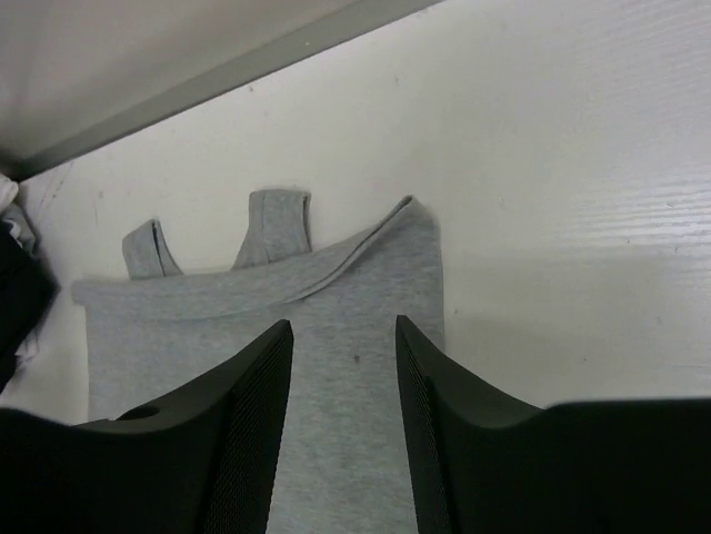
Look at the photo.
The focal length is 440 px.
Question: Which is nearest the camera out of the spot at pixel (121, 213) and the spot at pixel (280, 90)?
Answer: the spot at pixel (280, 90)

Question: Is the distance from the camera to the spot at pixel (574, 345) greater than the distance to the spot at pixel (313, 388)?
Answer: no

Question: From where this photo was taken, how far away is the spot at pixel (383, 38)? A rough figure will do. Say it as you would aloud.
Answer: twenty-five centimetres

Question: Compared with the spot at pixel (174, 150), is the spot at pixel (399, 159) farther from the camera?
Answer: no

